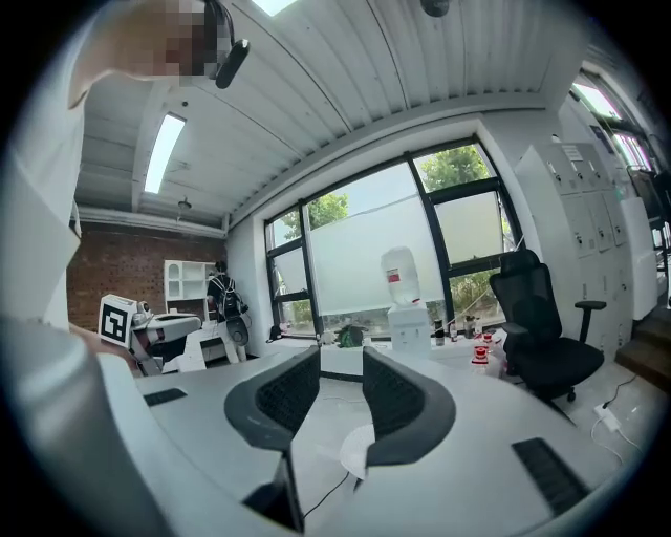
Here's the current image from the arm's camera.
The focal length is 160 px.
### How far is point (250, 278) from me, looking through this camera (feet)? Roughly is fine.
9 feet

### Does point (323, 334) or point (262, 295) sit farther from the camera?
Point (262, 295)

### Range to point (197, 278) (feet)? Roughly is fine.
7 feet

### depth of point (410, 197)
Use feet. Roughly is fine.
6 feet

### Judge whether point (343, 250) lies more than 10 feet away from the camera.
No

